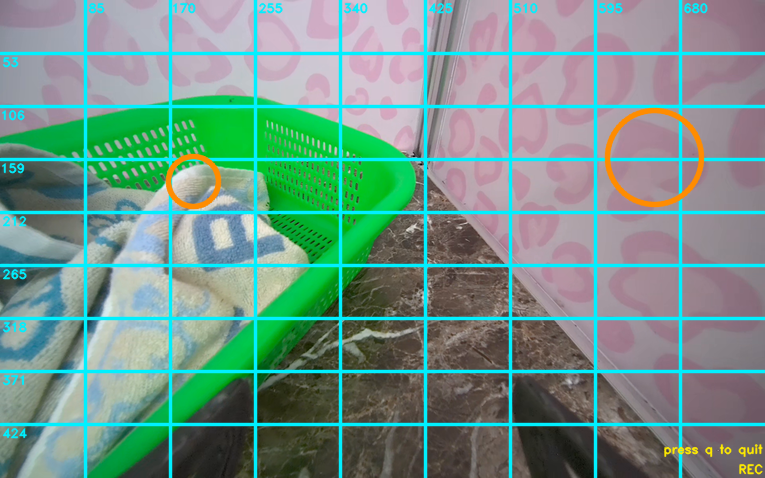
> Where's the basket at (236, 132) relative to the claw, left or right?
Left
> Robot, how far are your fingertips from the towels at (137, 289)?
12.4 cm
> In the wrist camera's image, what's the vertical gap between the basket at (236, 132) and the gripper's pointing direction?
Up 5.3 cm
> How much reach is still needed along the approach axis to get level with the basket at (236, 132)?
25.4 cm
